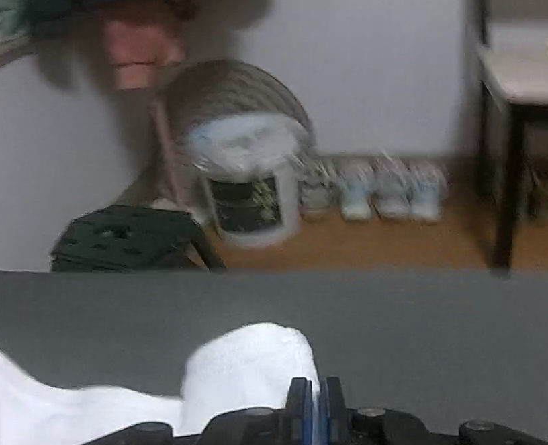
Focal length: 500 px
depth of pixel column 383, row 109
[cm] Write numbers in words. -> one hundred fifty-one centimetres
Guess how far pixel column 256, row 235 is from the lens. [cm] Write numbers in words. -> one hundred forty-three centimetres
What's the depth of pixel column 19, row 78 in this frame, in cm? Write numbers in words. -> one hundred eleven centimetres
